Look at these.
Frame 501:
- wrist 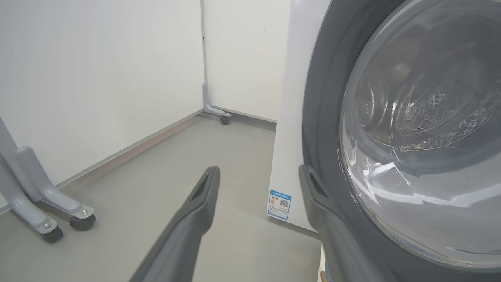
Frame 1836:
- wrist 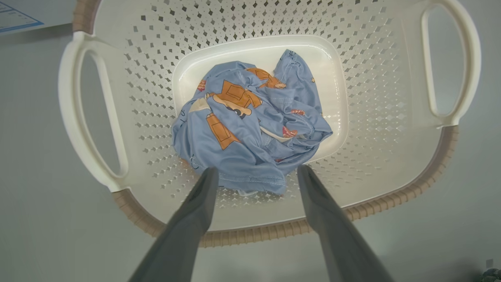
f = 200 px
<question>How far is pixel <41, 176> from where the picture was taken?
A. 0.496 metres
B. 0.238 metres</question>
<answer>B.</answer>
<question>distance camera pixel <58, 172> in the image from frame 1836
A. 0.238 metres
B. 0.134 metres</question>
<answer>A.</answer>
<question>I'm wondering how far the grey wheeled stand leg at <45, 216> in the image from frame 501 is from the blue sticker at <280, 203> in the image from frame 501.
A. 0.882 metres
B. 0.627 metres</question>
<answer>B.</answer>
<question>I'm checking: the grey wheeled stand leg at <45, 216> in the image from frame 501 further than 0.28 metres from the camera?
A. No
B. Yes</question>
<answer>B.</answer>
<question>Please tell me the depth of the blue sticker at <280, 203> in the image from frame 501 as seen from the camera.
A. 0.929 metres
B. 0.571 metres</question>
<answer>B.</answer>
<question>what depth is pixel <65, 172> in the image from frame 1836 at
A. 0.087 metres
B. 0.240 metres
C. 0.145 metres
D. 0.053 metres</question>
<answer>B.</answer>
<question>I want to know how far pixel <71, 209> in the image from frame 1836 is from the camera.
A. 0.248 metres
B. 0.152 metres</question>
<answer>A.</answer>
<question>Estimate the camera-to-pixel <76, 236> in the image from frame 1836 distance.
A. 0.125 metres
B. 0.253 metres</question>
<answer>B.</answer>
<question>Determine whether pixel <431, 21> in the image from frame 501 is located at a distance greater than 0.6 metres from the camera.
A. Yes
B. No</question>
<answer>B.</answer>
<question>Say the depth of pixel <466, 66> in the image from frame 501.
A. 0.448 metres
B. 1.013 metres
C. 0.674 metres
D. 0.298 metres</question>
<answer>D.</answer>
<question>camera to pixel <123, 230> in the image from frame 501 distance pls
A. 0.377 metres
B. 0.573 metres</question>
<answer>B.</answer>
